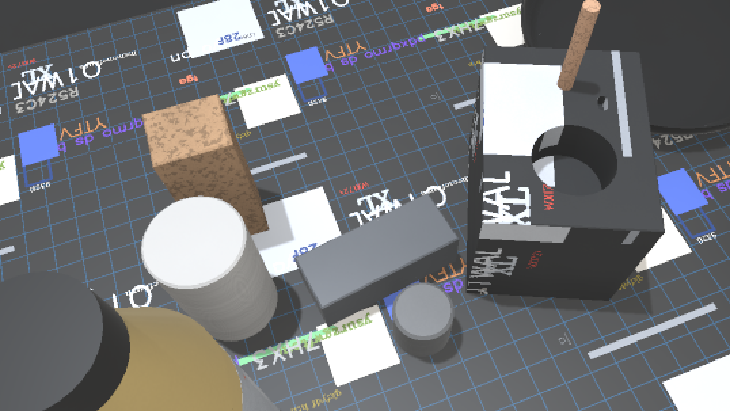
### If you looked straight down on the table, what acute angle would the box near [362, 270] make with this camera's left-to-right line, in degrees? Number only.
28

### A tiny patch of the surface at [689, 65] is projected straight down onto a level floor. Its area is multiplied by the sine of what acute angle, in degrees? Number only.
90

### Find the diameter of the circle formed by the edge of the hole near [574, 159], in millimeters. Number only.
34

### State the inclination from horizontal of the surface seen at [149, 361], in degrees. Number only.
68

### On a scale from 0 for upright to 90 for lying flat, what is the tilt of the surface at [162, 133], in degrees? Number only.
90

